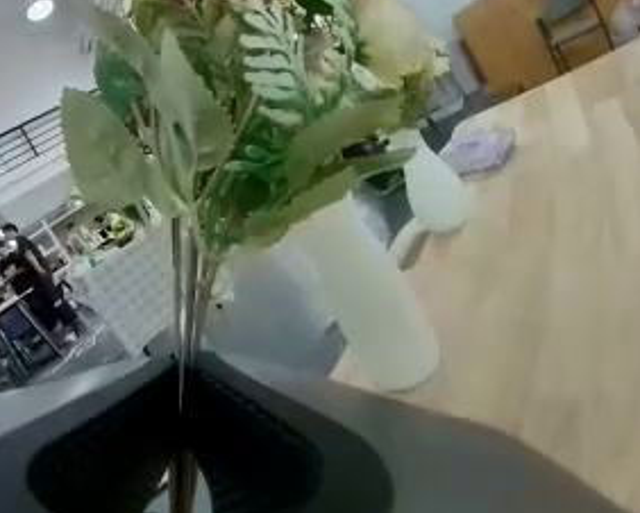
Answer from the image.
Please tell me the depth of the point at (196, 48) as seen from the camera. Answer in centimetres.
8.7 centimetres
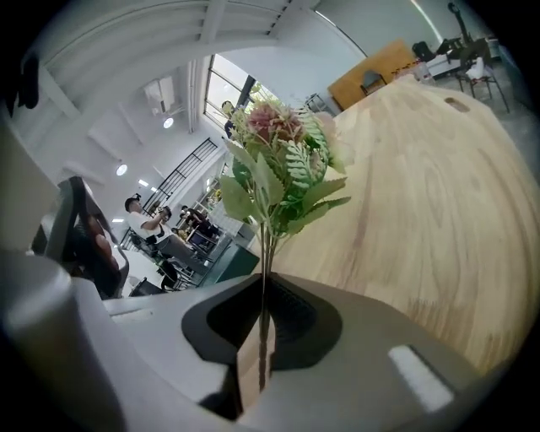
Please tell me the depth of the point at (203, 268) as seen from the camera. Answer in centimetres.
165.4 centimetres
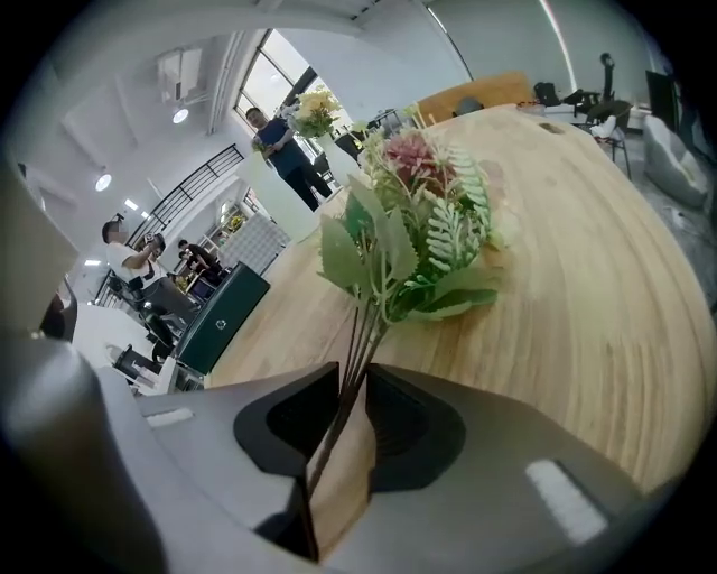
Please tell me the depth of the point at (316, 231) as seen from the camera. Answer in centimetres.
41.9 centimetres
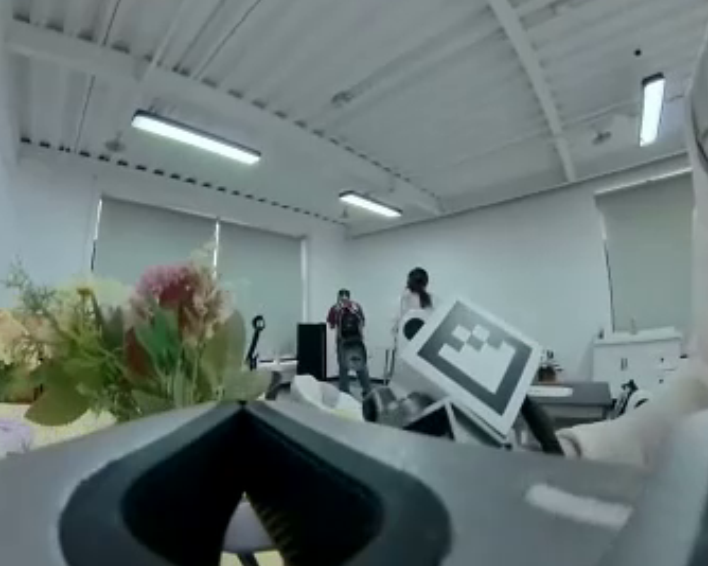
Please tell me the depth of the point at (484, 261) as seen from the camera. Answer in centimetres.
489.8 centimetres
